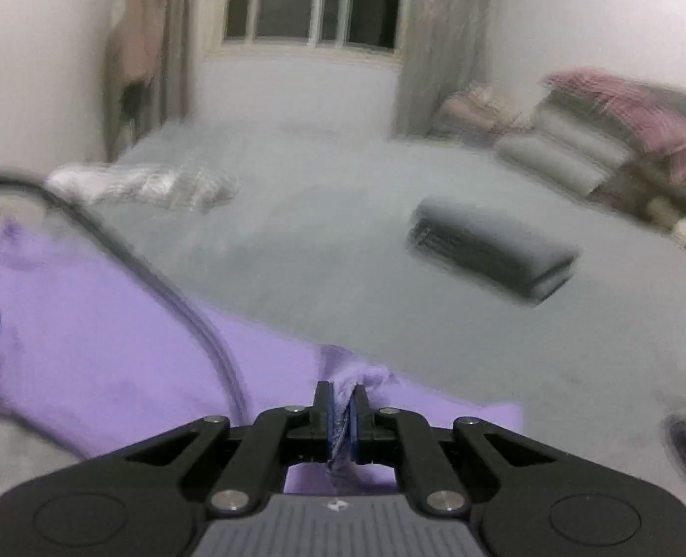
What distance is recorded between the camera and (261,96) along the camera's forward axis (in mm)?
2297

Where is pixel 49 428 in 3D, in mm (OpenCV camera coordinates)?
(-168, 82, 146)

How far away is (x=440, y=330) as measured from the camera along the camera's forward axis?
30.4 cm

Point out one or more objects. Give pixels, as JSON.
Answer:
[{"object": "black cable", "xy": [147, 279]}]

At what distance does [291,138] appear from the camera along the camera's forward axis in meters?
1.142

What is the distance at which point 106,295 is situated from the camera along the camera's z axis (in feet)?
0.852

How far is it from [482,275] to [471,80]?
9.127ft

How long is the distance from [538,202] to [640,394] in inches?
27.72

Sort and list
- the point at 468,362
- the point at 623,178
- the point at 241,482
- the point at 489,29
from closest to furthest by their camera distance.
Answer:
1. the point at 241,482
2. the point at 468,362
3. the point at 623,178
4. the point at 489,29

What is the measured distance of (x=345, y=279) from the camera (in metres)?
0.363

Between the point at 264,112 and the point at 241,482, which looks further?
the point at 264,112

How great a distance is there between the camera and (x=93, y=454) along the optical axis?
14.4 cm

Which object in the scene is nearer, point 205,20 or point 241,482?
point 241,482

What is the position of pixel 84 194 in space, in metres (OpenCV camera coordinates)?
(-0.422, -0.147, 0.483)

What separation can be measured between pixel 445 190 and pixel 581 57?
6.347 feet

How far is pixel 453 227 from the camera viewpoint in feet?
1.381

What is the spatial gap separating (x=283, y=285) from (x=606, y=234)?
785mm

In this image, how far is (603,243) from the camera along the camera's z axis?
0.641m
